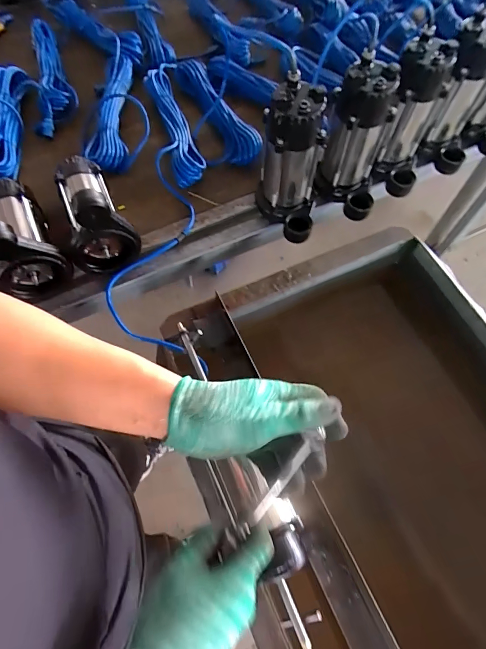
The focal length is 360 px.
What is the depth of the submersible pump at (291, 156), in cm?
64.0
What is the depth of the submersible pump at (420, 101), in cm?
69.1
